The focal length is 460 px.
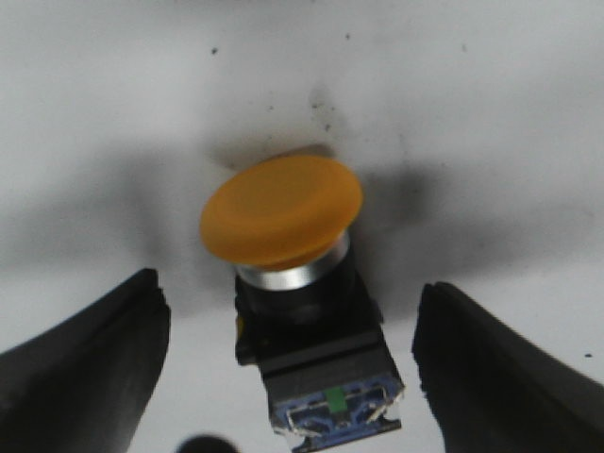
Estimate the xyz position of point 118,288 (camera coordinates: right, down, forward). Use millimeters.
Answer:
(-38, 17, 97)

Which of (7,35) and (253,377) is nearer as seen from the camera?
(7,35)

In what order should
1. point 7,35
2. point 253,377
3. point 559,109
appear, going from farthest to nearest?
point 253,377 → point 559,109 → point 7,35

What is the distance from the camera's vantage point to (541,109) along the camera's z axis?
12.4 centimetres

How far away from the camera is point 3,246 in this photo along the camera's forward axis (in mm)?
123

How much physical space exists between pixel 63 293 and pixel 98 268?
1.3cm

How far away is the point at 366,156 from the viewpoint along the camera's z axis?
0.406 feet

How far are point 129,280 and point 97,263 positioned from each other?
0.032 meters

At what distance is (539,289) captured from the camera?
0.151 m

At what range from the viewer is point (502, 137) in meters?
0.126

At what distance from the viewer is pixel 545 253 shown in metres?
0.145

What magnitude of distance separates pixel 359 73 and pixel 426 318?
0.062 metres

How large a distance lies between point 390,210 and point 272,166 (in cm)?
3.9

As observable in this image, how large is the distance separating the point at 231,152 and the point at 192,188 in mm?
14

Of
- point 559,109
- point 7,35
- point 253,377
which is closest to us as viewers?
point 7,35

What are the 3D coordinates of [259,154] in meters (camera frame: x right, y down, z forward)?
(-0.011, -0.013, 0.120)

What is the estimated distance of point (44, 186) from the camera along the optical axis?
0.384 ft

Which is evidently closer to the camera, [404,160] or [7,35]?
[7,35]

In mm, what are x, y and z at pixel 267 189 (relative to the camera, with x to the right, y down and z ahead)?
(-8, -4, 108)

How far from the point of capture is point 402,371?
0.159 m

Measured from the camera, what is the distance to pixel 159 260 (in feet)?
0.424

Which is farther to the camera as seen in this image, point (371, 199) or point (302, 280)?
point (371, 199)
